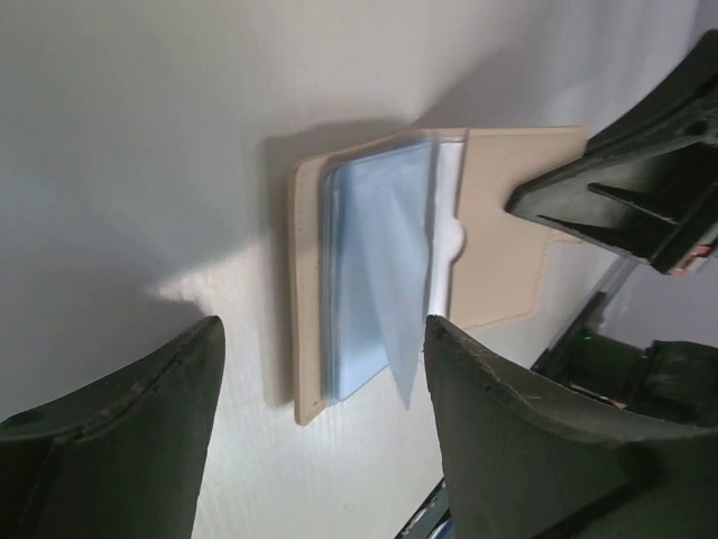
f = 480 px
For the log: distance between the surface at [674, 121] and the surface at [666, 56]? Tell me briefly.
~15.3 inches
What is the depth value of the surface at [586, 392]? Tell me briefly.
Estimated at 20.6 inches.
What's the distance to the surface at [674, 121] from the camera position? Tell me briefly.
Depth: 8.8 inches.
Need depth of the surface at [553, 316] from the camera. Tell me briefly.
About 18.7 inches.
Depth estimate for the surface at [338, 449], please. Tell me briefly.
Roughly 9.1 inches from the viewpoint.
